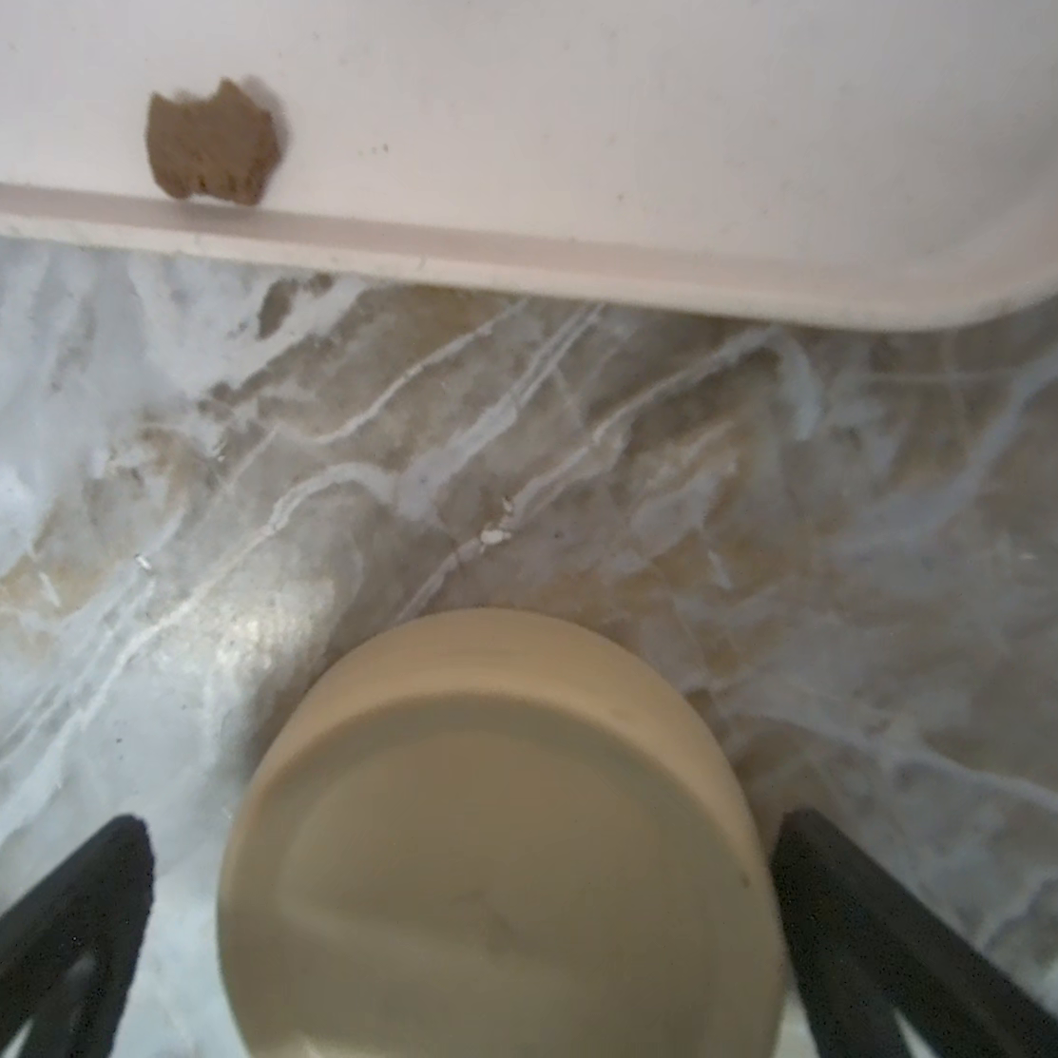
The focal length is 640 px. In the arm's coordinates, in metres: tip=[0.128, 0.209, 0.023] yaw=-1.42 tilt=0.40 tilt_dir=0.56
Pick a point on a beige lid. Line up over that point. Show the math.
Beige lid: pixel (506, 906)
Spot straight below the gripper: (469, 847)
Error right in the picture ≈ 0.006 m
Error up in the picture ≈ -0.004 m
Picture right, in the arm's axes = (cos(yaw), sin(yaw)) = (cos(-1.42), sin(-1.42)) = (0.150, -0.989)
Picture up, in the arm's axes = (-sin(yaw), cos(yaw)) = (0.989, 0.150)
Move = error right × picture right + error up × picture up = 0.006 × (0.150, -0.989) + (-0.004) × (0.989, 0.150) = (-0.003, -0.007) m
New position = tip + move = (0.128, 0.209) + (-0.003, -0.007) = (0.125, 0.202) m
Distance to move = √((-0.003)² + (-0.007)²) = 0.008 m
Lined up before moving (within 0.02 m)? 0.008 < 0.02, so yes
